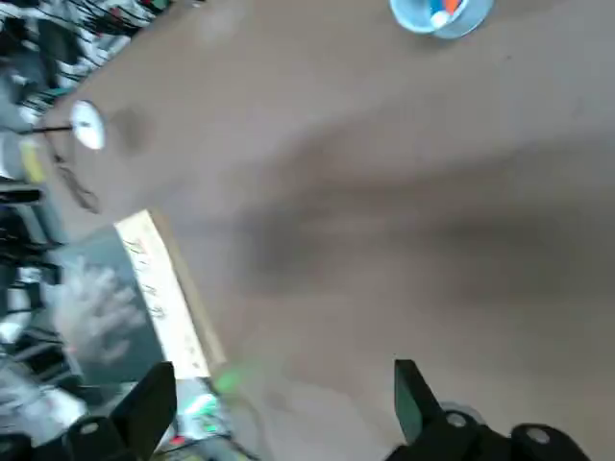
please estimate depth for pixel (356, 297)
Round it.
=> 27 in
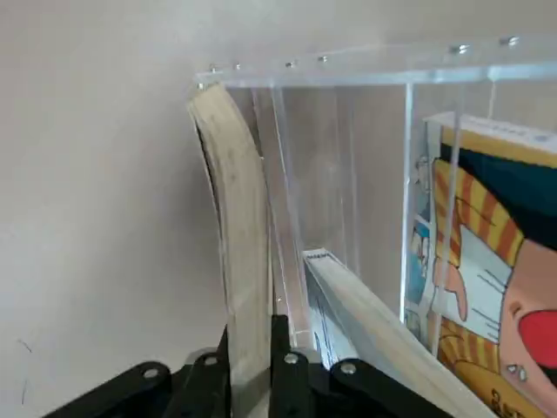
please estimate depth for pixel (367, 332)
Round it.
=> 7 in
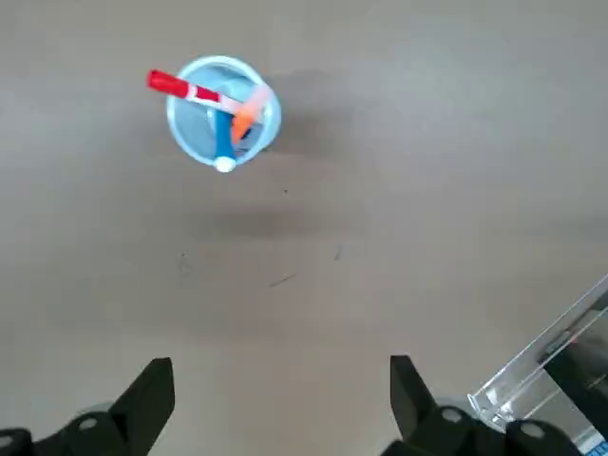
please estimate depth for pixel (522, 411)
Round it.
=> 19 in
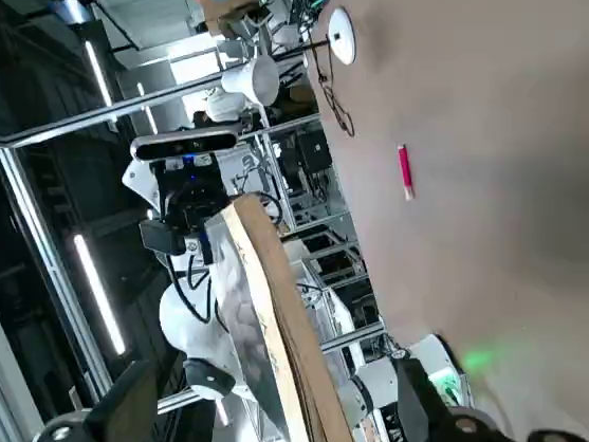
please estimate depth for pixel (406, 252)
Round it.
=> 45 in
